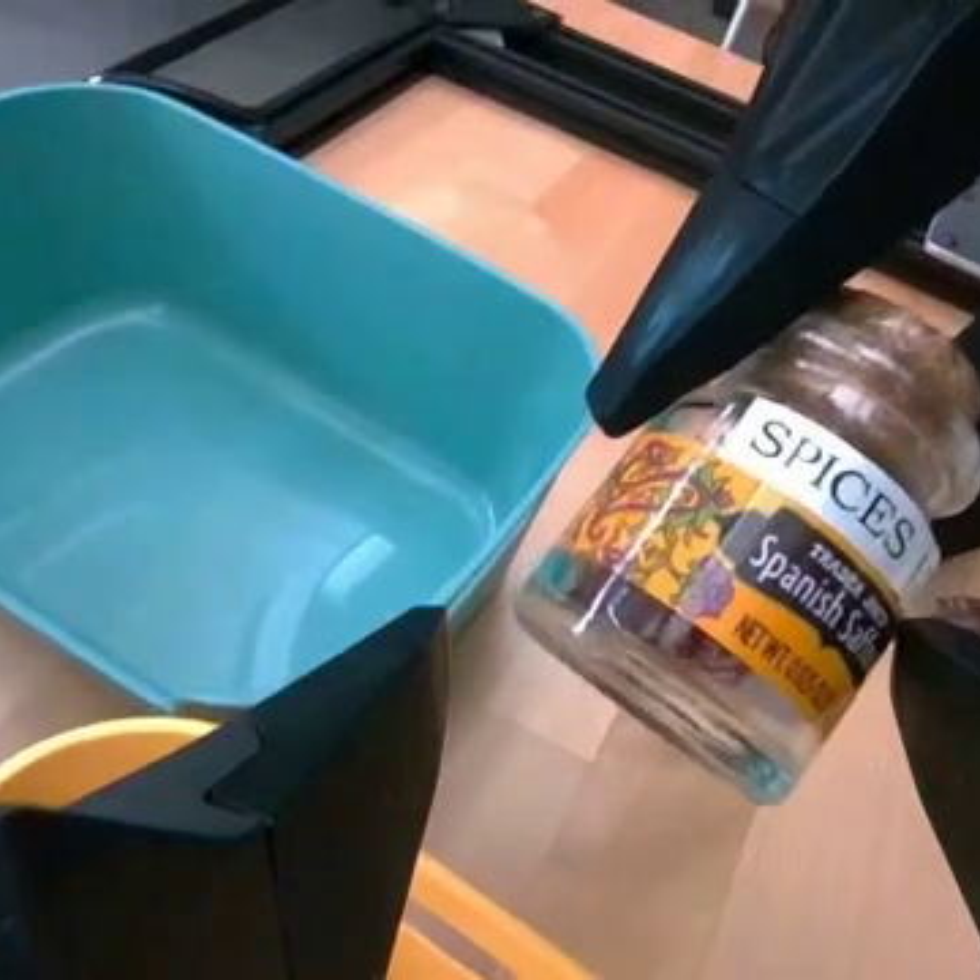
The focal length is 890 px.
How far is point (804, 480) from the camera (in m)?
0.10
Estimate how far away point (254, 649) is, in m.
0.25
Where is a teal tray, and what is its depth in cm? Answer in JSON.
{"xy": [194, 404], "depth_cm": 30.1}
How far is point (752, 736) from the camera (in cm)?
9.7
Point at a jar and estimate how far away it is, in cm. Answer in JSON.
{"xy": [733, 573], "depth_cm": 9.6}
